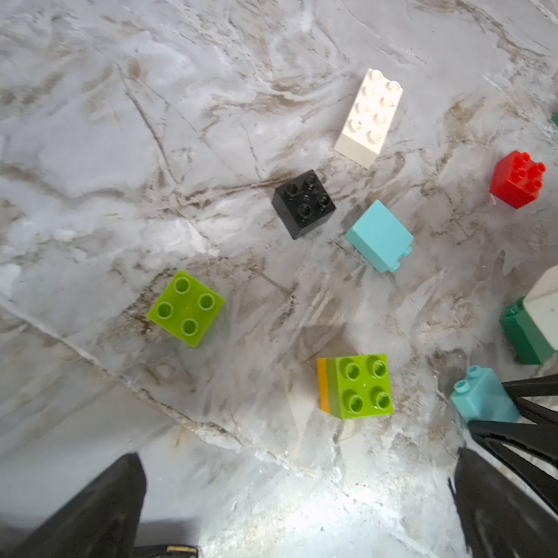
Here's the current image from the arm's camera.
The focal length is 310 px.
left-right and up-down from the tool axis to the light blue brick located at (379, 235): 5.8cm to the right / 2.0cm up
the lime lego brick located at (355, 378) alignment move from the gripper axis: 3.1cm to the right / 2.9cm down
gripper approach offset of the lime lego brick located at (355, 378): 7.0cm
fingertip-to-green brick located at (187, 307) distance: 11.3cm
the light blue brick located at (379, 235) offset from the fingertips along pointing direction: 15.3cm
